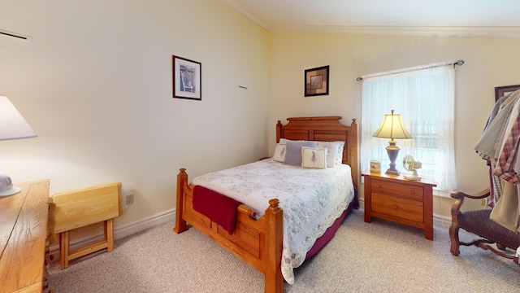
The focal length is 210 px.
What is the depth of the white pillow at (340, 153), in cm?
296.1
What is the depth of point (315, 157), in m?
2.727
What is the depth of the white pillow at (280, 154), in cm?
317.9
